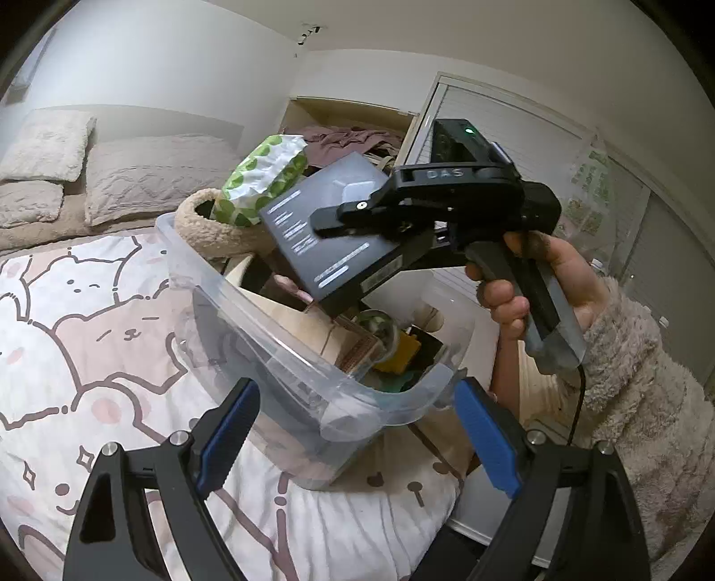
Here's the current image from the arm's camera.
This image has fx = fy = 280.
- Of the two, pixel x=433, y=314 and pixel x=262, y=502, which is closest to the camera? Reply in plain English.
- Pixel x=262, y=502 is closer to the camera.
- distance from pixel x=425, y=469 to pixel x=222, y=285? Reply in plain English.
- Somewhere around 32.1 centimetres.
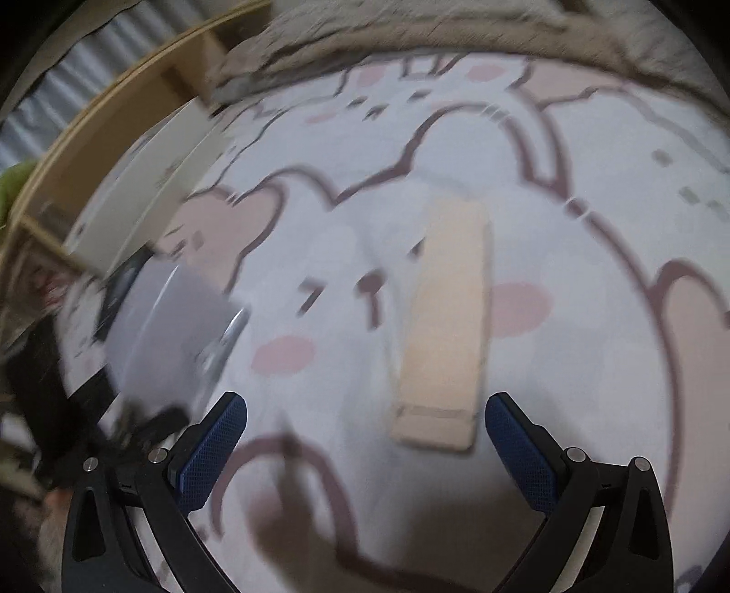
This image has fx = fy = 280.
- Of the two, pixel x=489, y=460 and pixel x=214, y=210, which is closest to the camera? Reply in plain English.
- Pixel x=489, y=460 is closer to the camera.
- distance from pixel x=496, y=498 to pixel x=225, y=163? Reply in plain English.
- Somewhere around 48.3 centimetres.
